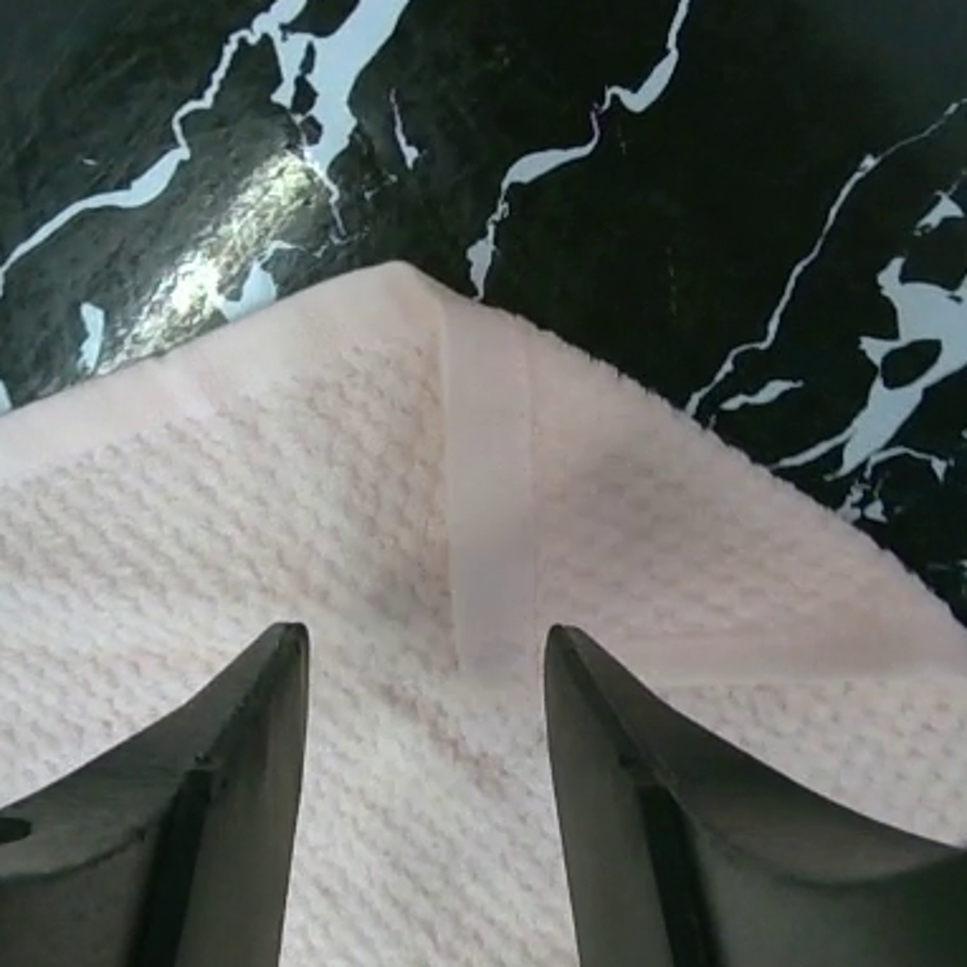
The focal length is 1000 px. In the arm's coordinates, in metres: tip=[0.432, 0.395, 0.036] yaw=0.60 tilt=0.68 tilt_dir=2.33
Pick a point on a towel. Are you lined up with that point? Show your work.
Towel: pixel (383, 464)
Going straight down, the gripper lands at: (441, 607)
Gap right in the image ~ -0.010 m
Gap up in the image ~ 0.025 m
Image right, in the arm's axes = (cos(yaw), sin(yaw)) = (cos(0.60), sin(0.60)) = (0.825, 0.565)
Image up, in the arm's axes = (-sin(yaw), cos(yaw)) = (-0.565, 0.825)
Move = gap right * image right + gap up * image up = -0.010 * (0.825, 0.565) + 0.025 * (-0.565, 0.825) = (-0.022, 0.015) m
New position = tip + move = (0.432, 0.395) + (-0.022, 0.015) = (0.410, 0.410) m
Distance to move = sqrt((-0.022)**2 + 0.015**2) = 0.027 m
Lined up (within 0.02 m)? 0.027 >= 0.02, so no
